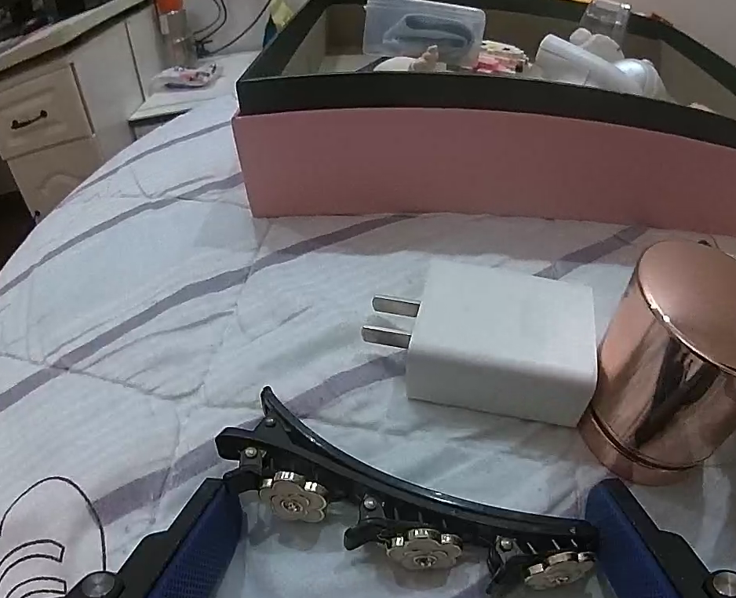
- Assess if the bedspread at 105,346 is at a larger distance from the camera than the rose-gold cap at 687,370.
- yep
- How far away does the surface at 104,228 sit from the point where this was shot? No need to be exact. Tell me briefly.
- The camera is 19 centimetres from the surface at 104,228.
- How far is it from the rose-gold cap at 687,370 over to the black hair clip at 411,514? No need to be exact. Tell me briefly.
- I'd say 6 centimetres.
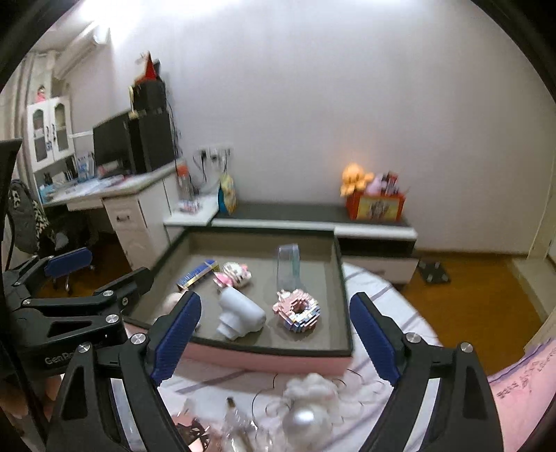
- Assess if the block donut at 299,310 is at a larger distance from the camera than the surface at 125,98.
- nope
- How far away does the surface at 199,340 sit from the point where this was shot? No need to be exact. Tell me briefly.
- The camera is 19 centimetres from the surface at 199,340.
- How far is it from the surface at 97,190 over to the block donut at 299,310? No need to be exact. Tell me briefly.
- I'd say 134 centimetres.
